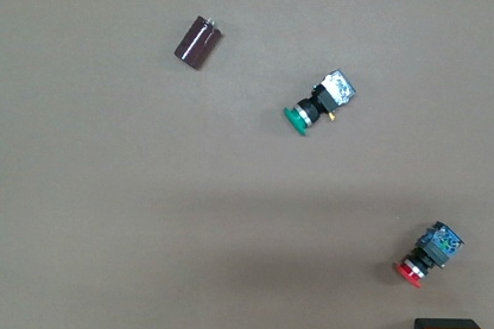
**What's the end-to-end length of the dark cylinder near <197, 43>?
a) 0.05 m
b) 0.02 m
c) 0.03 m
d) 0.04 m**
a) 0.05 m

**Is the dark cylinder near <197, 43>'s width under 0.061 m?
a) No
b) Yes**
b) Yes

**Based on this photo, what's the distance between the dark cylinder near <197, 43> and the red-capped button near <428, 253>?
a) 0.35 m
b) 0.19 m**
a) 0.35 m

**What is the distance between the camera and the green-capped button near <320, 105>?
a) 0.51 m
b) 0.36 m**
a) 0.51 m

